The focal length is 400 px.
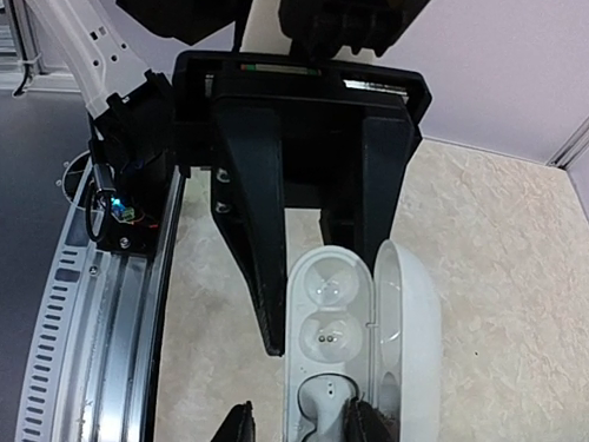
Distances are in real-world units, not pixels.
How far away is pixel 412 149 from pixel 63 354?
379 millimetres

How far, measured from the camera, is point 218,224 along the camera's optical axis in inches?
6.37

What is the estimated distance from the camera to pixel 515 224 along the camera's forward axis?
0.568 m

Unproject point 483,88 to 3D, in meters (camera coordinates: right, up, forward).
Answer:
(0.315, 0.218, 0.594)

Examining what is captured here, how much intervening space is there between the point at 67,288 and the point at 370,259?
0.377 meters

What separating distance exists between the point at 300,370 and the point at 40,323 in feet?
1.234

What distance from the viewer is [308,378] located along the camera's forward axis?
0.097 metres

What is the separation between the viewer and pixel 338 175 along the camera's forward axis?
0.162 metres

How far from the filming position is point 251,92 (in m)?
0.128

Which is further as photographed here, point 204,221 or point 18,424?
point 204,221

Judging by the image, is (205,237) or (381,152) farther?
(205,237)

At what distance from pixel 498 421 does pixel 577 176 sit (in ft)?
1.828

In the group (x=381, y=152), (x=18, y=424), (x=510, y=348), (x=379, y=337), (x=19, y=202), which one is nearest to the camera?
(x=379, y=337)

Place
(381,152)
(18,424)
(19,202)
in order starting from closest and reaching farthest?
(381,152) → (18,424) → (19,202)

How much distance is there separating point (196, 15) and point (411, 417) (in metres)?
0.215

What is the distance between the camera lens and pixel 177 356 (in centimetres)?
37.3

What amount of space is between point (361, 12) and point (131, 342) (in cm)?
37.4

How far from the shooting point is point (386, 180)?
0.128 metres

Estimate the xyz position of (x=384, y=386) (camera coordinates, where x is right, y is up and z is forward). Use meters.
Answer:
(0.022, -0.040, 0.090)

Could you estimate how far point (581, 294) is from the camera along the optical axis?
0.521 metres

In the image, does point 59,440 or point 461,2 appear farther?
point 461,2

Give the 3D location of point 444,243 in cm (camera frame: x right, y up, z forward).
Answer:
(20.3, -3.1, 51.7)

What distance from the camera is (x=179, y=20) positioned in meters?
0.205
